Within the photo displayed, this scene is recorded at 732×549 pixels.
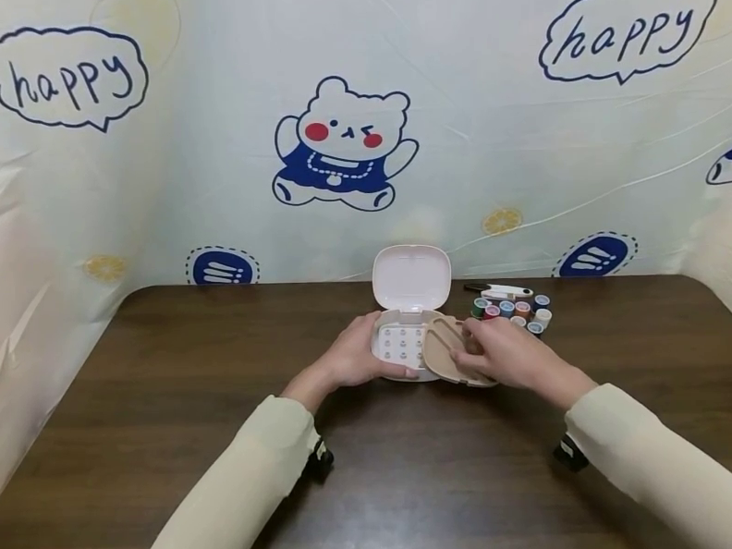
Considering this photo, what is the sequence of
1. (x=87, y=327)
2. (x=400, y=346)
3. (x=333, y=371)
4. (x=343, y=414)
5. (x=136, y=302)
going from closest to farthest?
(x=333, y=371) → (x=343, y=414) → (x=400, y=346) → (x=87, y=327) → (x=136, y=302)

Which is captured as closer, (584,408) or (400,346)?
(584,408)

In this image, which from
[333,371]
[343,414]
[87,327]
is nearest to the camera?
[333,371]

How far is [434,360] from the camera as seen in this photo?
574 millimetres

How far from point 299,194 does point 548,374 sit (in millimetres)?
421

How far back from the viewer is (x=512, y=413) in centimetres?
56.9

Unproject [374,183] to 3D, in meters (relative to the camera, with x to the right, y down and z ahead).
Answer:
(0.012, -0.144, 0.617)

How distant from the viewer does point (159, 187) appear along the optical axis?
62.0cm

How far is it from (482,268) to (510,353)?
0.27m

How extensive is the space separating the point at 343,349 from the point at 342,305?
209mm

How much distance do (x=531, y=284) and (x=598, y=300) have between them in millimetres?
115

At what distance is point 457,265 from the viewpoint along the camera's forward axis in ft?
2.37

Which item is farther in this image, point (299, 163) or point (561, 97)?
point (299, 163)

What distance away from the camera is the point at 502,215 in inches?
25.97

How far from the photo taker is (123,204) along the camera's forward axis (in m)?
0.62

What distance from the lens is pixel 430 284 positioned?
655mm

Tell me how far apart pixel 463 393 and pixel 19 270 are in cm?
62.1

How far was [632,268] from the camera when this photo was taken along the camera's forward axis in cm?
75.3

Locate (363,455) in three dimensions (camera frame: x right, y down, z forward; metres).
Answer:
(-0.002, 0.240, 0.527)

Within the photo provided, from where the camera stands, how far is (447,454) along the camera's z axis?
0.53 meters

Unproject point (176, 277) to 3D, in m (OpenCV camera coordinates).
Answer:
(-0.333, 0.005, 0.779)

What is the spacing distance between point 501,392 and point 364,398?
18.7 centimetres
